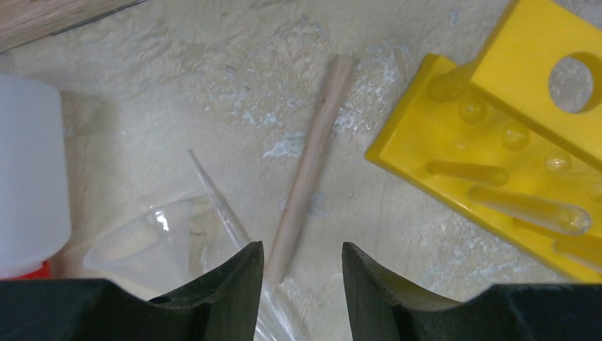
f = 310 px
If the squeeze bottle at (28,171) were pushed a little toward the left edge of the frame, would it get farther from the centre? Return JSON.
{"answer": "yes"}
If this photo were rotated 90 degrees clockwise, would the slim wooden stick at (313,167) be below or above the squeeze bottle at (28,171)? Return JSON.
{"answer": "below"}
